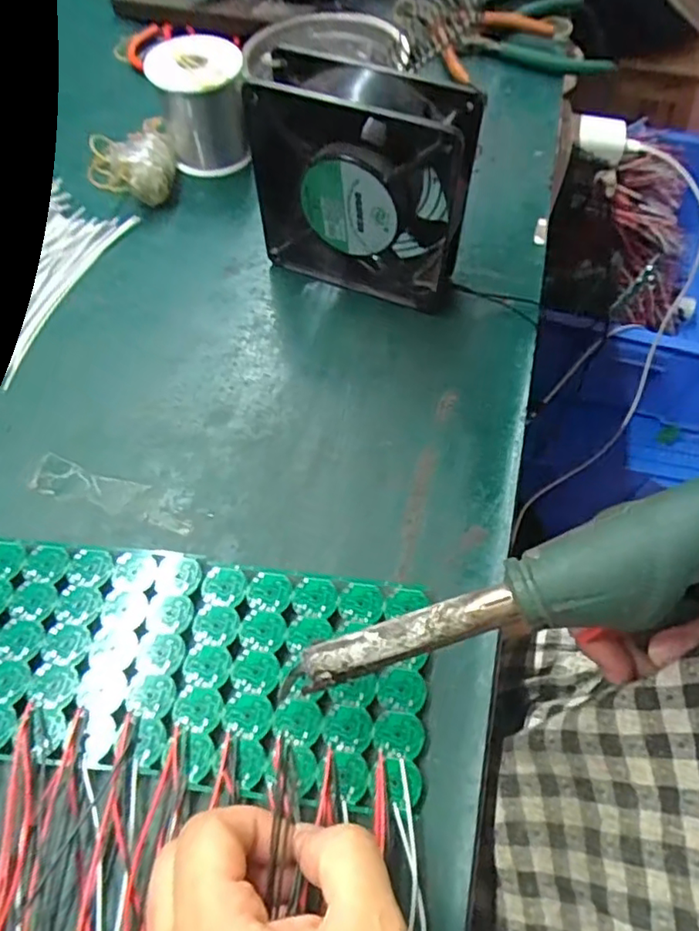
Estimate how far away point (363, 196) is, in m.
0.330
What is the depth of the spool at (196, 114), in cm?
43.3
